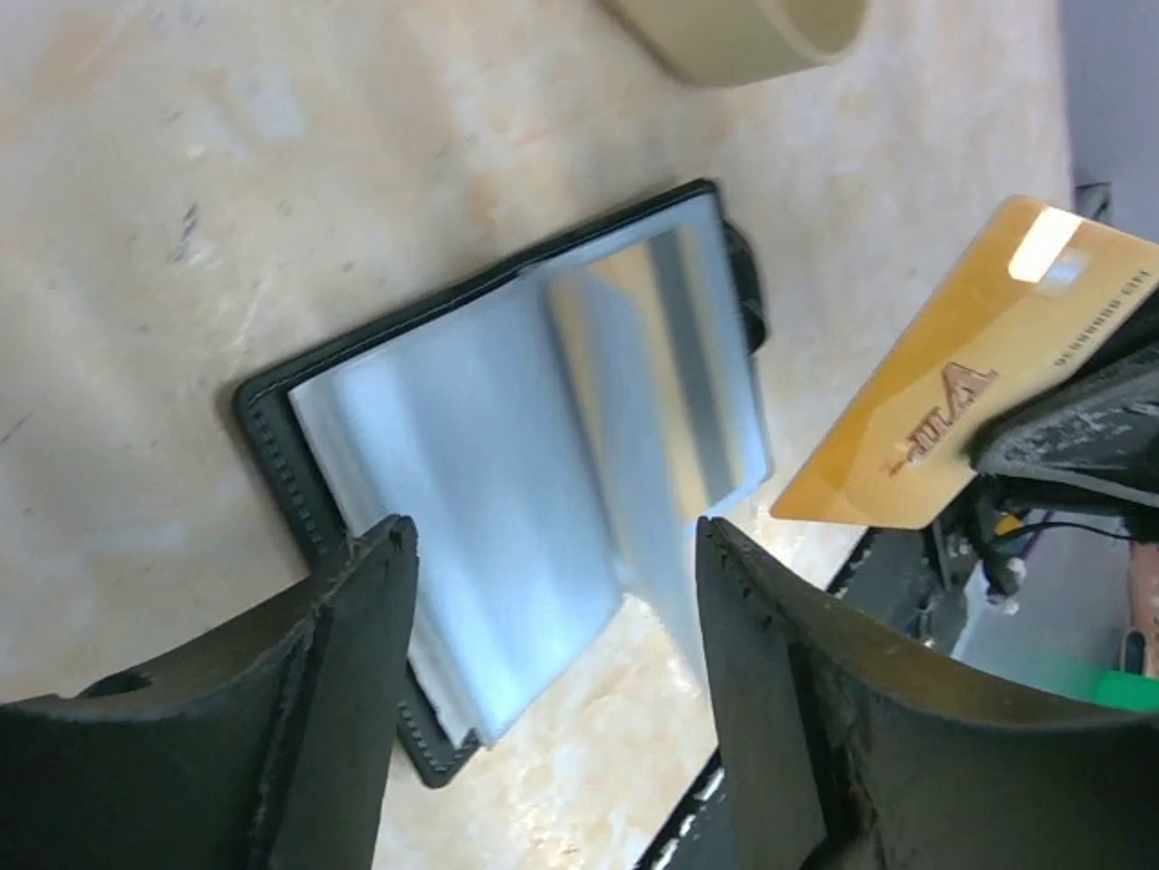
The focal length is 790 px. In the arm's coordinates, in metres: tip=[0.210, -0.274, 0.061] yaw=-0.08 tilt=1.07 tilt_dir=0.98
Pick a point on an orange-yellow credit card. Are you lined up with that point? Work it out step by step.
Orange-yellow credit card: pixel (1051, 280)
Spot straight below the gripper: (445, 520)
Error right in the image: about 0.078 m
Error up in the image: about 0.050 m
Image right, in the arm's axes = (cos(yaw), sin(yaw)) = (cos(-0.08), sin(-0.08)) = (0.997, -0.080)
Image up, in the arm's axes = (-sin(yaw), cos(yaw)) = (0.080, 0.997)
Move = error right * image right + error up * image up = 0.078 * (0.997, -0.080) + 0.050 * (0.080, 0.997) = (0.082, 0.044) m
Target = tip + move = (0.210, -0.274) + (0.082, 0.044) = (0.292, -0.230) m
Distance to move = sqrt(0.082^2 + 0.044^2) = 0.093 m
Lined up (within 0.02 m)? 0.093 >= 0.02, so no
